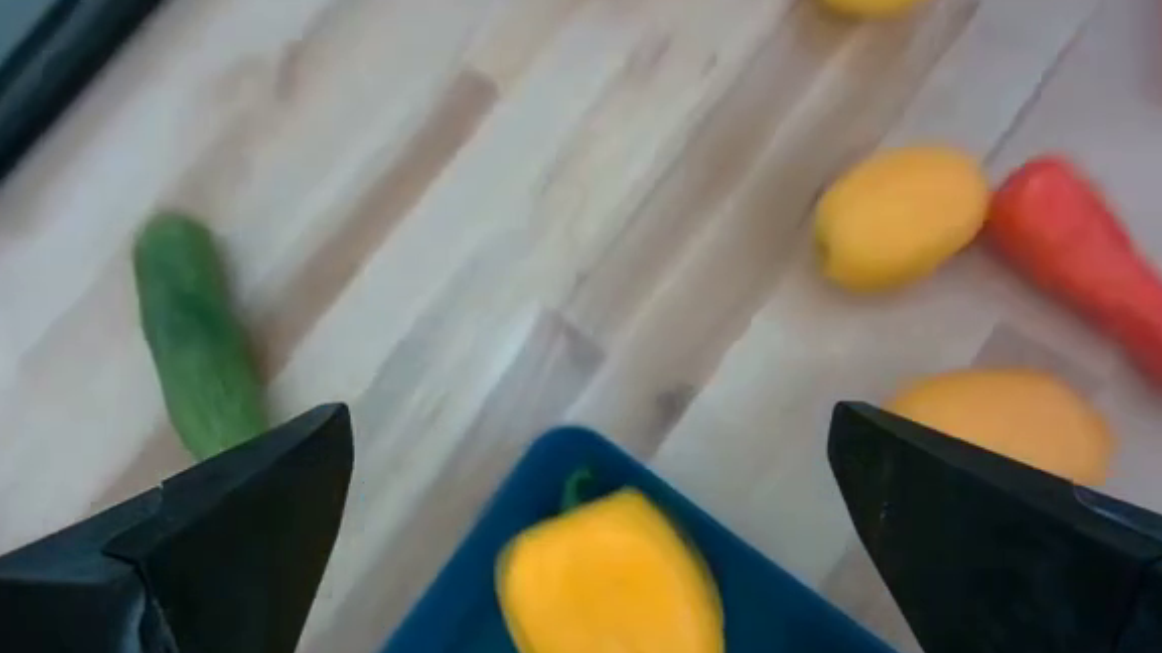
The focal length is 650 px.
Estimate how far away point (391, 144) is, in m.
0.362
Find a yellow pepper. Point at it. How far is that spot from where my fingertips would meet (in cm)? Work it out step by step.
Where the fingertips would meet: at (592, 437), depth ≈ 11.0 cm
Yellow pepper: at (609, 589), depth ≈ 22.3 cm
Ahead = object depth − fingertip depth = 22.3 − 11.0 = 11.3 cm
Right of the fingertips ≈ 1.6 cm
Down from the fingertips ≈ 7.2 cm
Distance = √(ahead² + right² + down²) = √(11.3² + 1.6² + 7.2²) = 13.5 cm
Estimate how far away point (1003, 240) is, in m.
0.279
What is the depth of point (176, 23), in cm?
40.6
